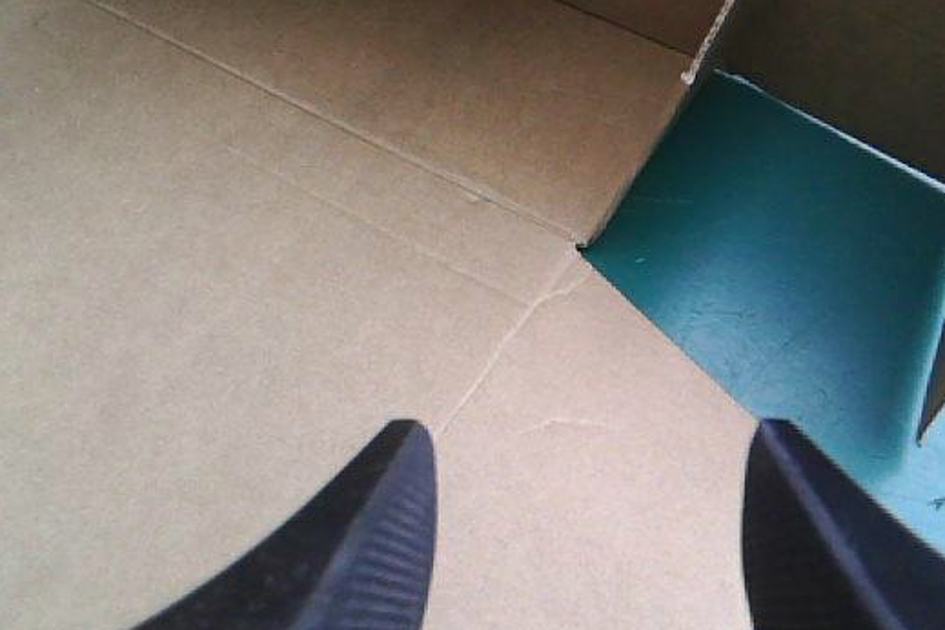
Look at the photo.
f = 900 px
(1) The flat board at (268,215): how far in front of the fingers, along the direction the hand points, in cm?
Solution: 18.2
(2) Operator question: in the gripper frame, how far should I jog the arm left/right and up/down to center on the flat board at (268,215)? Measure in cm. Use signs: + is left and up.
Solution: +10.4, -2.3
